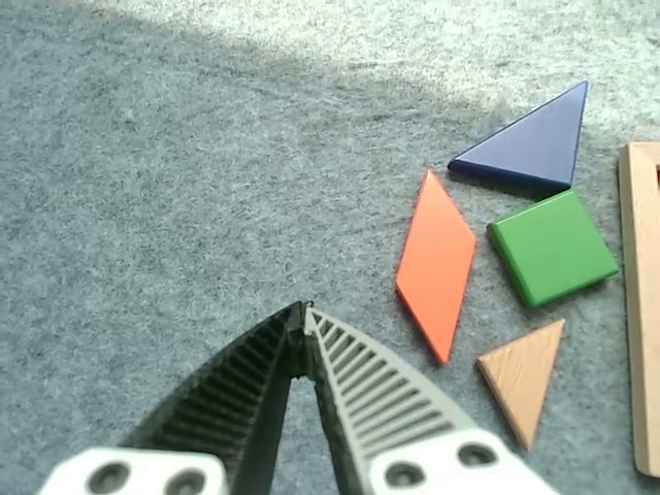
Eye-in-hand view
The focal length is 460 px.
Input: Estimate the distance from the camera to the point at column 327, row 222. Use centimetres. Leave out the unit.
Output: 19.3
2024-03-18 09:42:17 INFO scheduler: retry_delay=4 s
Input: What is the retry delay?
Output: The retry delay is 4 s.
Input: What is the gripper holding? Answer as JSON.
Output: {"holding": null}
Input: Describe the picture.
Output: A gripper with ribbed fingers is over a grey felt-like surface with several colourful flat geometric blocks and part of a wooden frame at the right edge.
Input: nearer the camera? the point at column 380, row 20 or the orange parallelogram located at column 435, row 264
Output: orange parallelogram located at column 435, row 264
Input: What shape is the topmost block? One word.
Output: Triangle
